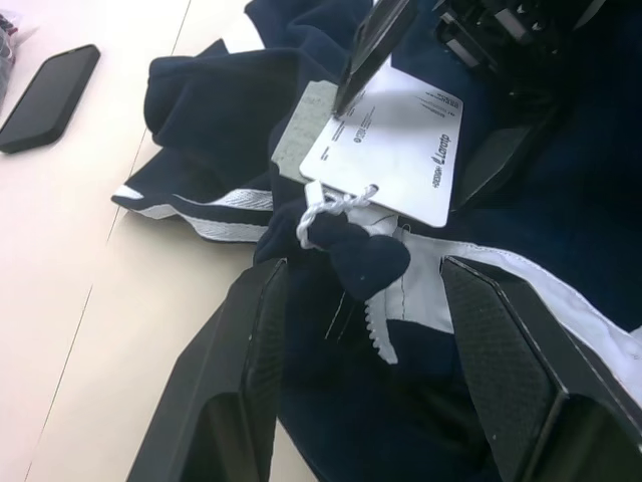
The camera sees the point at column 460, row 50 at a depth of 0.170 m.
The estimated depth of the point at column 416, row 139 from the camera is 0.162 m.
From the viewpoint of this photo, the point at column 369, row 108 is 0.171 m away.
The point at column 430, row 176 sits 0.152 m from the camera.
